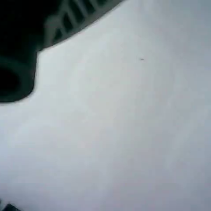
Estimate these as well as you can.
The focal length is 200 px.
<question>If you stretched a string from point (190, 142) straight to point (133, 199), how long would it be (centimetres)? Answer in JSON.</question>
<answer>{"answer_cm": 10.4}</answer>
<question>In this image, is point (133, 199) over 40 cm away from the camera? Answer in JSON.</question>
<answer>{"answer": false}</answer>
<question>the camera and point (5, 184) less than 60 cm apart? Answer in JSON.</question>
<answer>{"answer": true}</answer>
<question>Depth estimate for point (135, 192), please. Measure in centimetres. Answer in JSON.</question>
<answer>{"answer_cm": 25.9}</answer>
<question>Measure point (153, 205) to point (58, 163), straight line. Measure in centimetres. Answer in JSON.</question>
<answer>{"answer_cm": 13.6}</answer>
<question>Estimate the real-world distance between point (48, 169) and point (135, 192). Measure in centimetres. Answer in JSON.</question>
<answer>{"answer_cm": 11.5}</answer>
